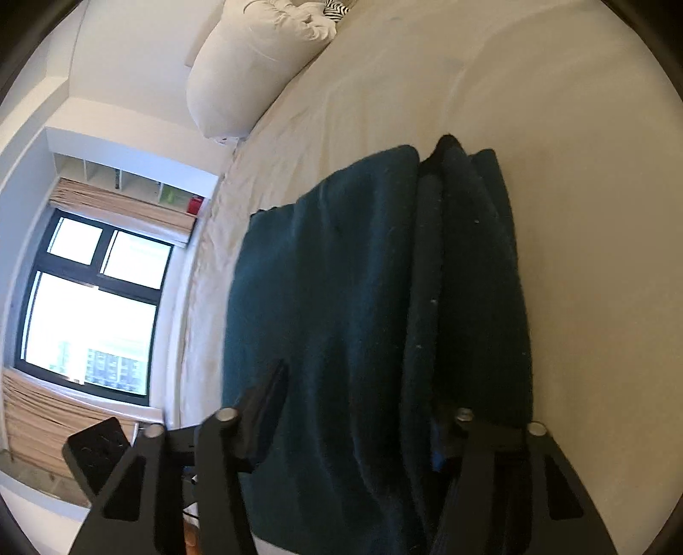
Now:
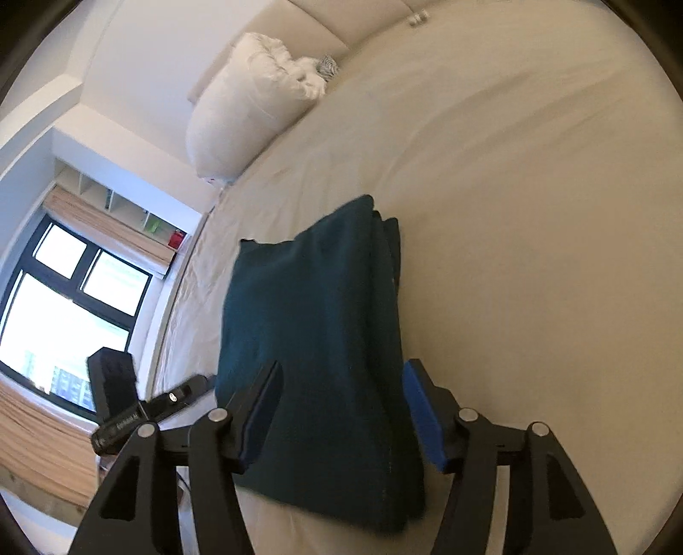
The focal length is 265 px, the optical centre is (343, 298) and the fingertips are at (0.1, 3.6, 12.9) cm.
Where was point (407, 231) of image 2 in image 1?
[509, 164]
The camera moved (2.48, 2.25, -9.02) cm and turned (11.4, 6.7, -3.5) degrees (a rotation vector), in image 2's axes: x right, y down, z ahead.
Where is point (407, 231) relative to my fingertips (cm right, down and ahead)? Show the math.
Same point in image 1: (509, 164)
Lens distortion: too large to triangulate
Estimated depth ≈ 22.4 cm
Right of the camera ≈ 5.7 cm
Down from the camera ≈ -5.9 cm
Offset = (right, down, depth) - fingertips = (5.7, -5.9, 22.4) - (0.1, 3.6, 12.9) = (5.6, -9.5, 9.5) cm
Between the fingers? no
